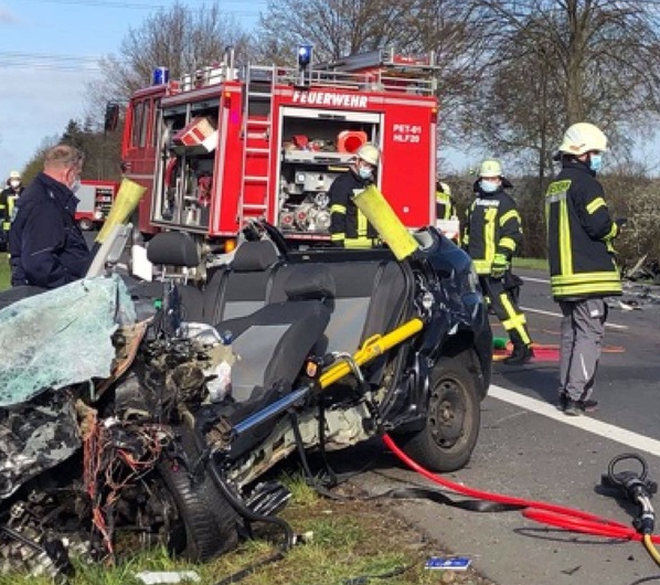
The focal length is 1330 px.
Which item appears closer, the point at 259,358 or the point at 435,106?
the point at 259,358

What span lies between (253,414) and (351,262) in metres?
1.85

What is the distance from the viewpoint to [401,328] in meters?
6.64

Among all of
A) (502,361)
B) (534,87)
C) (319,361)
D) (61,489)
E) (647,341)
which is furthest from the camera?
(534,87)

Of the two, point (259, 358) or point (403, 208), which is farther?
point (403, 208)

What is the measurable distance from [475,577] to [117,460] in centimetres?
152

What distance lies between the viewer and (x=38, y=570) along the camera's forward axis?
16.7ft

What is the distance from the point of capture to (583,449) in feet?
25.7

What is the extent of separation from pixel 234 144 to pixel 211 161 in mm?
598

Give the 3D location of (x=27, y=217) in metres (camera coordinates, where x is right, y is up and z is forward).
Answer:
(-1.69, 0.42, 7.44)

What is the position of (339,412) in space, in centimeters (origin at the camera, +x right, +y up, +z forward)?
(5, -58, 649)

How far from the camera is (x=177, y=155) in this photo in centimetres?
1582

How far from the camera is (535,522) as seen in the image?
6.25m

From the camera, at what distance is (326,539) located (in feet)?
19.3

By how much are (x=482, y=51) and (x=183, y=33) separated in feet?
77.3

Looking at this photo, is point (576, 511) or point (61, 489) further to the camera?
point (576, 511)

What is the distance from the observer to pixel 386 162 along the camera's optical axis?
14318 mm

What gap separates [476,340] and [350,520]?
4.95 feet

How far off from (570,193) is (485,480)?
252 cm

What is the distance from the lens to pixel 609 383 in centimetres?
1046

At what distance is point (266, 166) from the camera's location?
1394cm

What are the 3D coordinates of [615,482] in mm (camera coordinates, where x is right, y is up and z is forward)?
(1370, -912, 6457)

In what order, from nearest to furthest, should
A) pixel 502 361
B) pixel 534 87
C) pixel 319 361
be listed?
pixel 319 361 < pixel 502 361 < pixel 534 87
